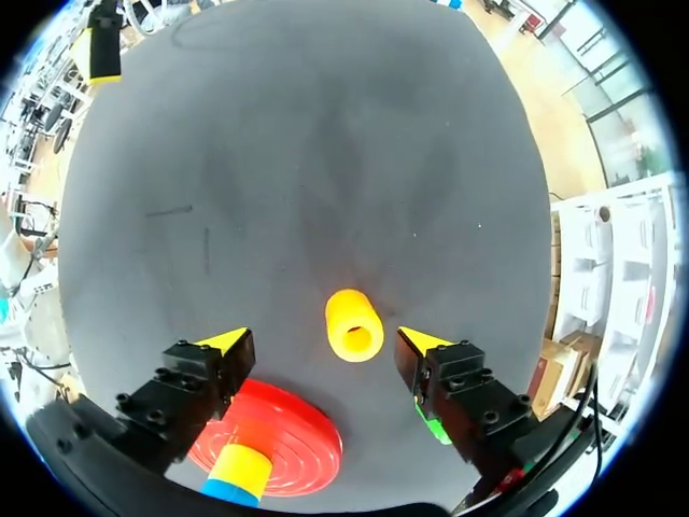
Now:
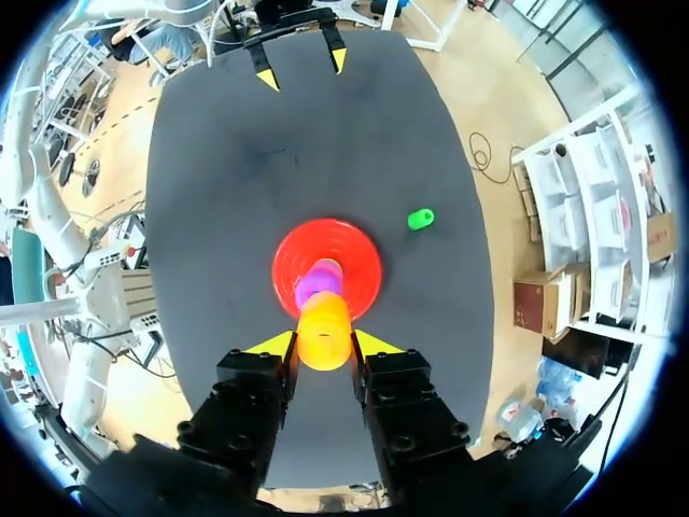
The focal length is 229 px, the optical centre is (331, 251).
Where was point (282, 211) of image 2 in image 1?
[176, 340]
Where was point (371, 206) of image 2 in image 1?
[347, 376]
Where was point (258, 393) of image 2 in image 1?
on the gripper
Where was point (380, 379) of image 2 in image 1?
on the gripper
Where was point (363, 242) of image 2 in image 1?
[309, 445]
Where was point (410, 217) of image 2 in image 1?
hidden
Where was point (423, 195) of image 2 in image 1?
hidden
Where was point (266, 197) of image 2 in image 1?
[153, 304]
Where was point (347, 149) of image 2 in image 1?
[317, 228]
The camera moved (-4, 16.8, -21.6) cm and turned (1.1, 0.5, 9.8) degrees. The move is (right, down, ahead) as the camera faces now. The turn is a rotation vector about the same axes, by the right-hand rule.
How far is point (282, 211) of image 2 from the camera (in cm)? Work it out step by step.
Same point in image 1: (176, 340)
Lens distortion: too large to triangulate
Depth ≈ 36.7 cm
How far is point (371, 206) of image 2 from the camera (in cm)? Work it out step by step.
Same point in image 1: (347, 376)
Lens distortion: too large to triangulate
Depth ≈ 36.7 cm
